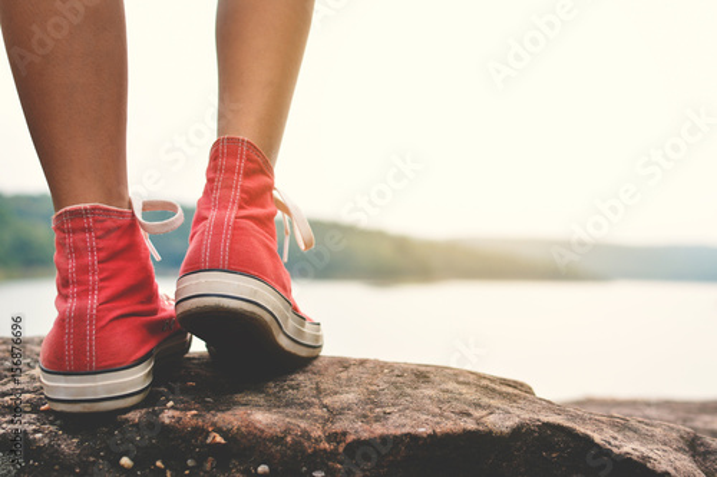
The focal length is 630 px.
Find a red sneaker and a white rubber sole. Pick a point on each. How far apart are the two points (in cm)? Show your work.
Red sneaker: pixel (243, 264), depth ~ 49.1 cm
White rubber sole: pixel (109, 381), depth ~ 45.3 cm
Difference across the image ~ 12.1 cm
Depth difference = 49.1 - 45.3 = 3.8 cm
Total distance = sqrt(difference across the image**2 + depth difference**2) = sqrt(12.1**2 + 3.8**2) = 12.7 cm
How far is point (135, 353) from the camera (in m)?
0.47
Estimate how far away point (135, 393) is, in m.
0.46
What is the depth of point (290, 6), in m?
0.52
